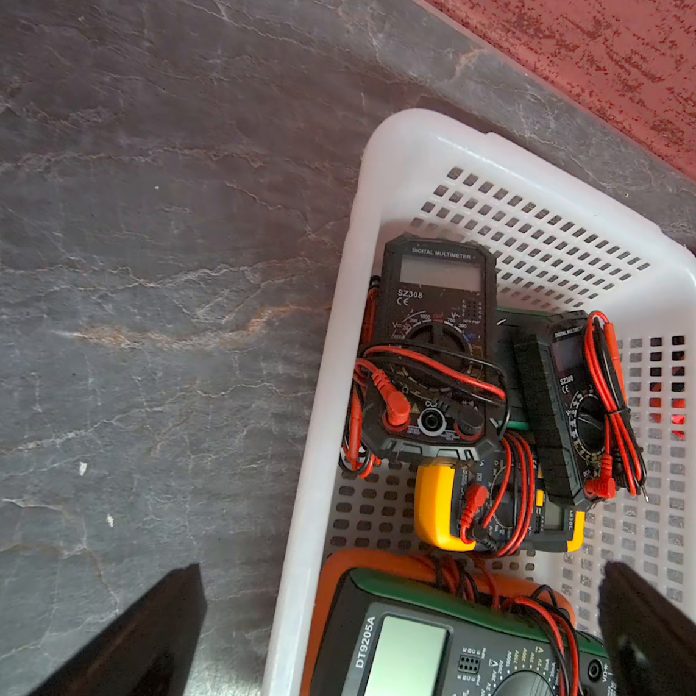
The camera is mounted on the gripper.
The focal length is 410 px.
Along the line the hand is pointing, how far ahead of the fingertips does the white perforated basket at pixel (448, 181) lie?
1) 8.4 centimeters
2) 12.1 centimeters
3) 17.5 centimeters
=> 3) 17.5 centimeters
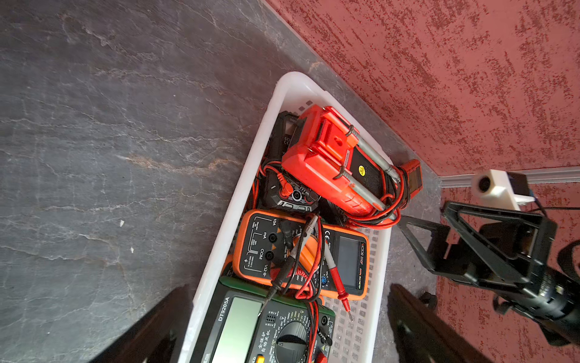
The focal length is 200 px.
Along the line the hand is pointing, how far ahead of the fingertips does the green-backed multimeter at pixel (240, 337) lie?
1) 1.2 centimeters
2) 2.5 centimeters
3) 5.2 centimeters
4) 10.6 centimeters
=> 3) 5.2 centimeters
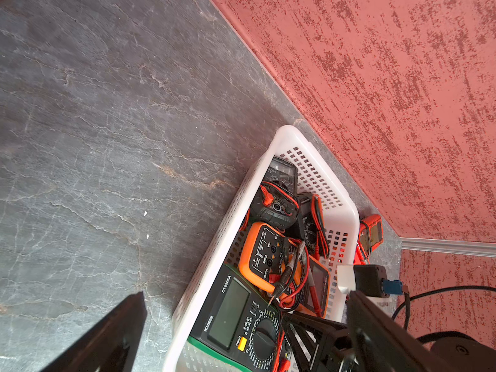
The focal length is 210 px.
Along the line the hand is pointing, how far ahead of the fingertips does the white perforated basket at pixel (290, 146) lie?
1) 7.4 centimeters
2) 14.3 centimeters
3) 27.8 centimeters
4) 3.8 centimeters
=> 3) 27.8 centimeters
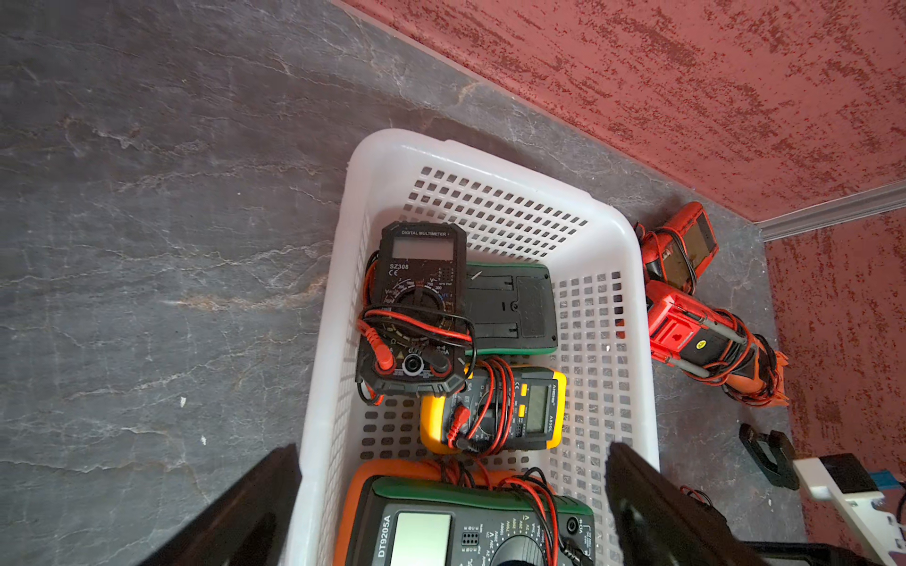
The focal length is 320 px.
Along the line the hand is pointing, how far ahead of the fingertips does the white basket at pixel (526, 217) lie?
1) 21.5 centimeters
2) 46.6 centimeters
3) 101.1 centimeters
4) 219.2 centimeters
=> 1) 21.5 centimeters
